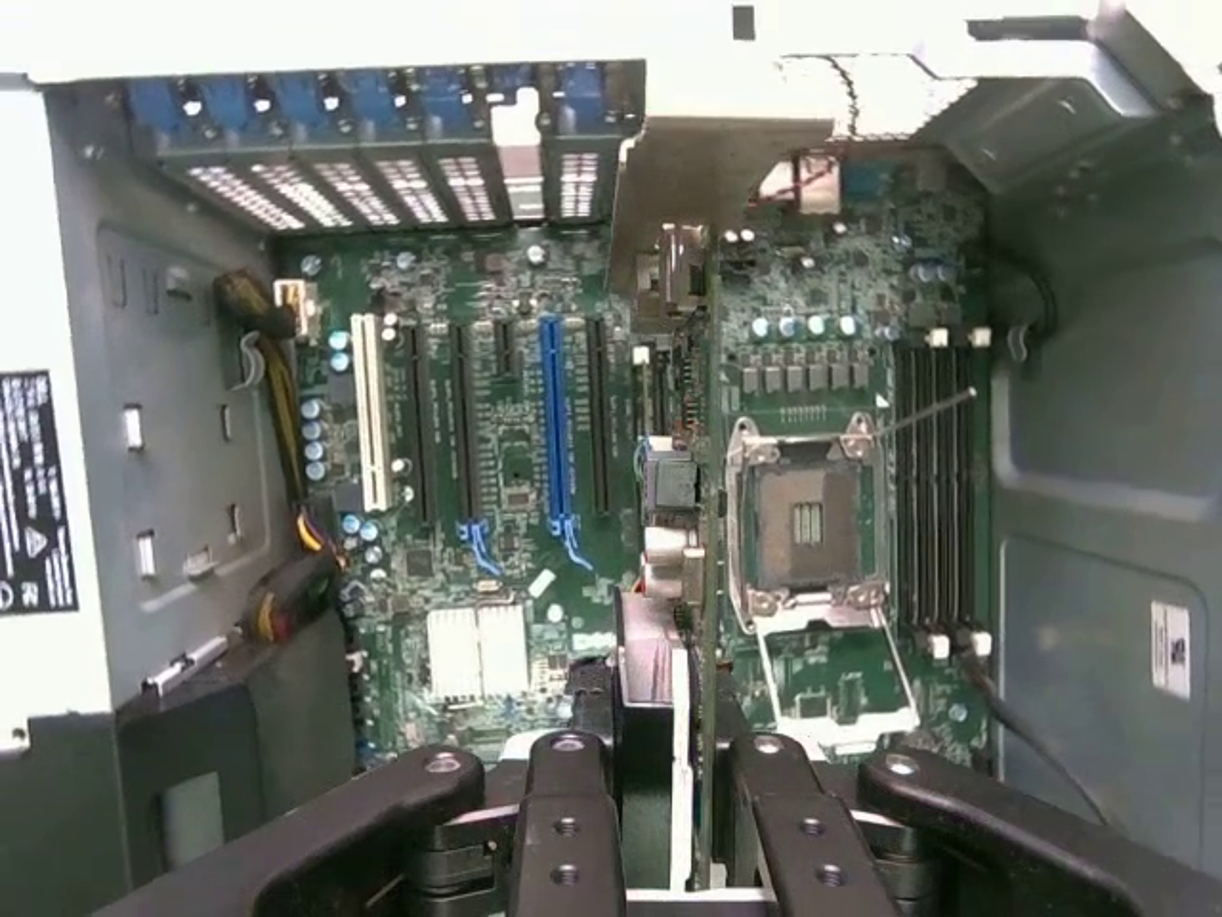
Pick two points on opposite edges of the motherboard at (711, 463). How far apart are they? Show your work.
Real size ≈ 31.6 cm
Edges: (305, 466), (985, 461)
Size in the image = √((985 - 305)² + (466 - 461)²) = 680 px
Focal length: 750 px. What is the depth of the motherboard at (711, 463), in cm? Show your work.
Distance from the camera = focal length · real size / size in the image = 750 · 31.6 / 680 = 34.9 cm
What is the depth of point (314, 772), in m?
0.29
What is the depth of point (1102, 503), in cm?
29.0
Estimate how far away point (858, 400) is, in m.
0.35
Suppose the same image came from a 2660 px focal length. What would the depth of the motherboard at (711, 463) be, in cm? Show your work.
Distance from the camera = focal length · real size / size in the image = 2660 · 31.6 / 680 = 123.6 cm
